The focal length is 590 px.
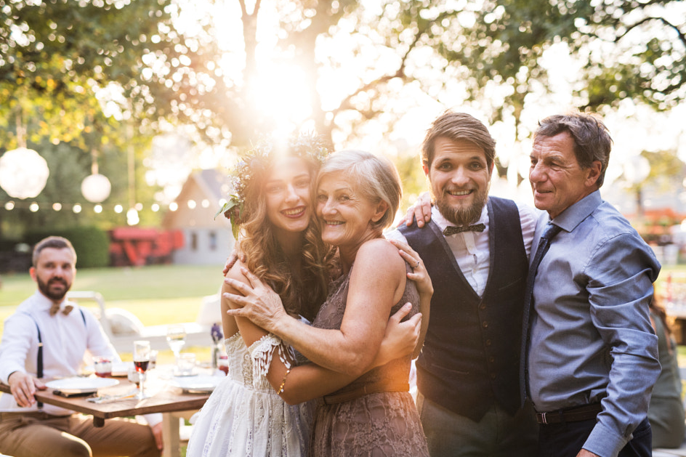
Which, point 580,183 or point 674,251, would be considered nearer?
point 580,183

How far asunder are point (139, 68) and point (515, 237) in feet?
16.7

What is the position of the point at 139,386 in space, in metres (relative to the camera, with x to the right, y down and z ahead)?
(-1.22, 0.95, 3.54)

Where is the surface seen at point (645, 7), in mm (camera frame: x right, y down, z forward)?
(3020, -2204, 5933)

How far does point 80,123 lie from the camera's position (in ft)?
30.2

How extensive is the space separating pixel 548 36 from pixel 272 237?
4.57 m

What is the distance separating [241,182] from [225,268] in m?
0.35

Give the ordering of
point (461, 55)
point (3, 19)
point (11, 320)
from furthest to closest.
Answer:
point (461, 55), point (3, 19), point (11, 320)

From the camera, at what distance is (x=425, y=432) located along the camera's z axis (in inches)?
103

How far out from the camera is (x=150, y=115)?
278 inches

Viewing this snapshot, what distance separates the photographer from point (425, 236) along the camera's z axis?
2613mm

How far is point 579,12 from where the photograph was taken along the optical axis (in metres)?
5.74

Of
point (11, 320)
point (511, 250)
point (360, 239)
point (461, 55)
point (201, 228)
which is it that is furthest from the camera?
point (201, 228)

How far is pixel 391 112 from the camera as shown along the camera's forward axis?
8.42 meters

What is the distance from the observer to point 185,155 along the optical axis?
38.5 feet

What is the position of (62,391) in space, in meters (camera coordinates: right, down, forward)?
(-1.62, 0.94, 3.41)

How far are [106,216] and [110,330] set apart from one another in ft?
91.9

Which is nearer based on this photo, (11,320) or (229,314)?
(229,314)

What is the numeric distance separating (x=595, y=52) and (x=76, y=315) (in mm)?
5690

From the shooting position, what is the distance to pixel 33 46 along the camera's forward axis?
635cm

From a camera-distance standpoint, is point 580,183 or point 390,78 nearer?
point 580,183

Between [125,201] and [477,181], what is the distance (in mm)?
33023

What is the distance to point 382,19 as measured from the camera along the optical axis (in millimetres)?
7672
